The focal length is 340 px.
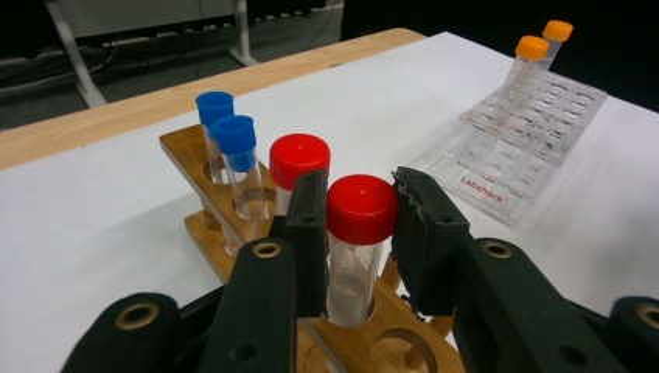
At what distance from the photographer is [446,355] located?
0.115m

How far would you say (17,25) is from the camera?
61.01 inches

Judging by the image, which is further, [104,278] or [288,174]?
[104,278]

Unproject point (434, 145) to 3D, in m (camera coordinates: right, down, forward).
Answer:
(0.111, -0.044, 0.357)

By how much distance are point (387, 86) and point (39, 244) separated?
0.391 meters

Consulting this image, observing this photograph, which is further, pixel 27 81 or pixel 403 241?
pixel 27 81

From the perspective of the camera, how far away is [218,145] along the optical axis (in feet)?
0.449

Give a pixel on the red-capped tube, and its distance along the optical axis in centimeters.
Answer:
(358, 233), 8.6 centimeters

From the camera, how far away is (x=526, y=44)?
26.0 cm

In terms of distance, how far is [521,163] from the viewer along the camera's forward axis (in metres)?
0.263

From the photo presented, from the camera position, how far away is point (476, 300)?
2.64 inches

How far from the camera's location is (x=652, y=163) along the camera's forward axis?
0.366m

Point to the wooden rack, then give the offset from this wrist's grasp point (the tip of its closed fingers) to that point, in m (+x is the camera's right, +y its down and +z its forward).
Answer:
[233, 204], offset (-0.054, 0.001, 0.044)

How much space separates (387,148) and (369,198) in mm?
266

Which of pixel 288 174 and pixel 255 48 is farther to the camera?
pixel 255 48

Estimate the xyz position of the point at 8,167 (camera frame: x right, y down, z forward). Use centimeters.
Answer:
(-29.1, -1.8, 30.4)

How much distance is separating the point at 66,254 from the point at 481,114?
1.050ft

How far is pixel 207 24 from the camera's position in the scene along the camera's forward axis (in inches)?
81.82

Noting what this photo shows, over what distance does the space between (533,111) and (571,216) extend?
9.9 cm

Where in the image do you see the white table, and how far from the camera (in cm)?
(94, 202), 25.9 cm
